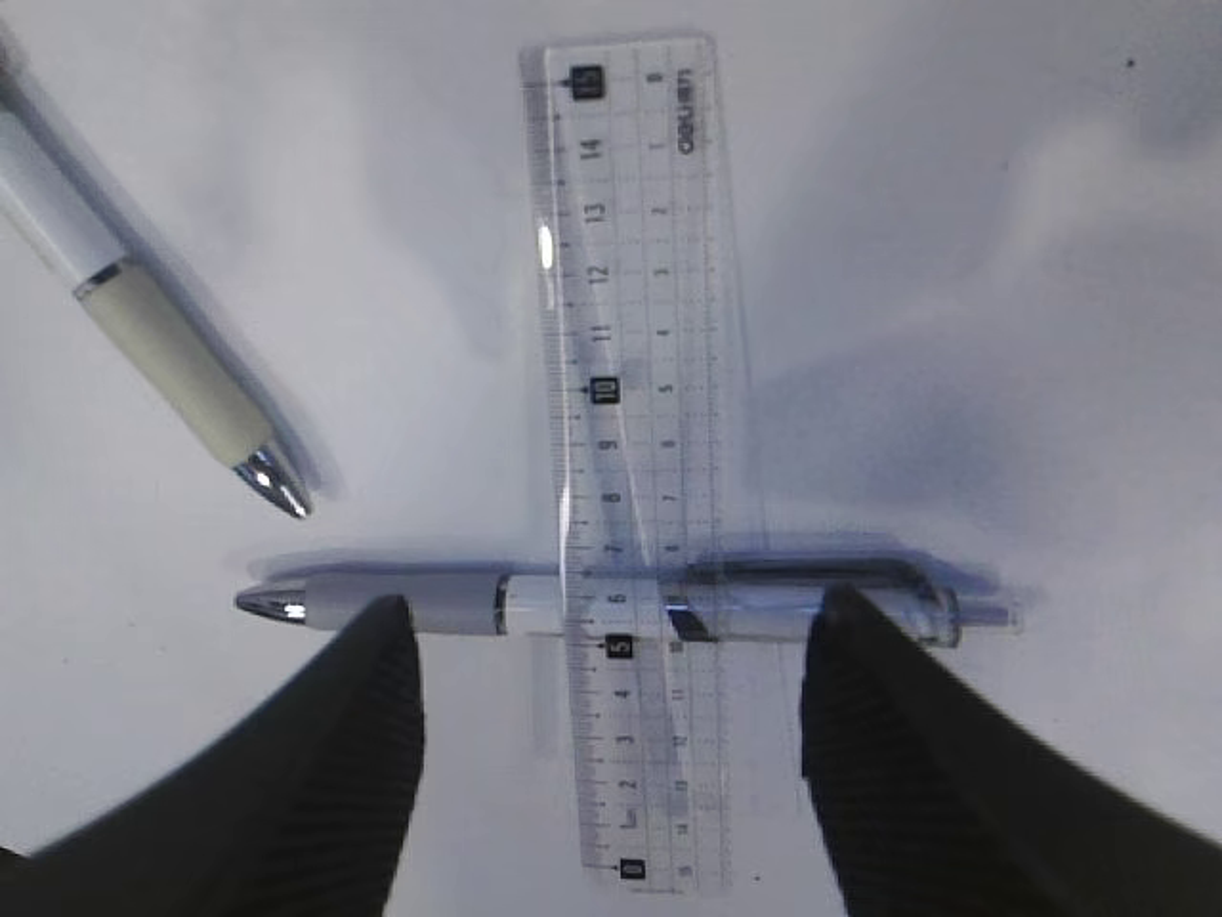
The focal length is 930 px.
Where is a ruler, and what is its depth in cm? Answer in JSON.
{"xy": [625, 132], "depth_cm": 15.1}
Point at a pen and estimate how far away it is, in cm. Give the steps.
Location: (83, 249)
Edges: (111, 341), (167, 295)
Apparent size = √((167 - 111)² + (341 - 295)²) = 72 px
Real size ≈ 1.3 cm
Distance = focal length · real size / apparent size = 930 · 1.3 / 72 = 16.8 cm
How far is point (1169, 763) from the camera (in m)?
0.19
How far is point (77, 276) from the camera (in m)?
0.16
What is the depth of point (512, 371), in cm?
17.0
